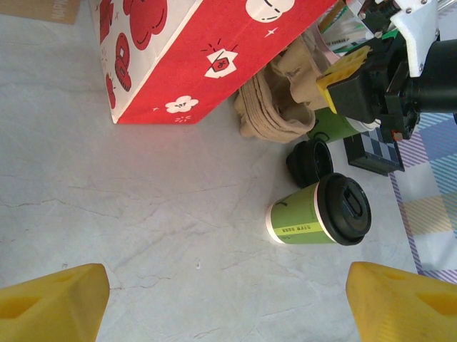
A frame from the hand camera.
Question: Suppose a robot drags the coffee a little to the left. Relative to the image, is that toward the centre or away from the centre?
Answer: toward the centre

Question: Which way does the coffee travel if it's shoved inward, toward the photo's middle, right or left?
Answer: left

